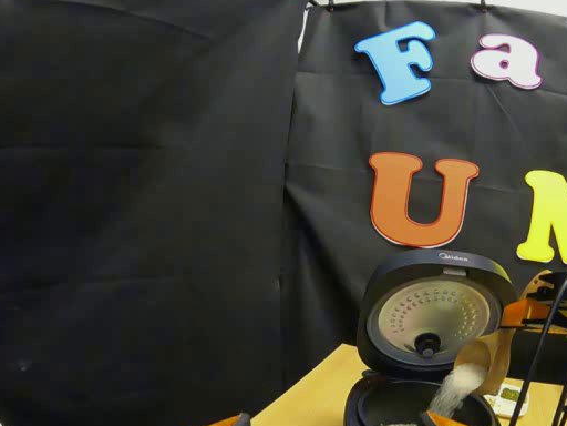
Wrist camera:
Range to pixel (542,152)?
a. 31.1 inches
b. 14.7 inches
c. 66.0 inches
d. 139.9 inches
a
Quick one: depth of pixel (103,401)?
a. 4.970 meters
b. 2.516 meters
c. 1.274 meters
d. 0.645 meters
d
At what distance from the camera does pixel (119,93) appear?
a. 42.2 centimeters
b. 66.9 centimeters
b
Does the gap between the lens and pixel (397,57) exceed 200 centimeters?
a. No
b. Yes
a
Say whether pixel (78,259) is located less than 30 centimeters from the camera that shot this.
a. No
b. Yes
a
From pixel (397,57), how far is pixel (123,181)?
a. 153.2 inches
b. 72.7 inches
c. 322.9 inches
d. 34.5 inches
d
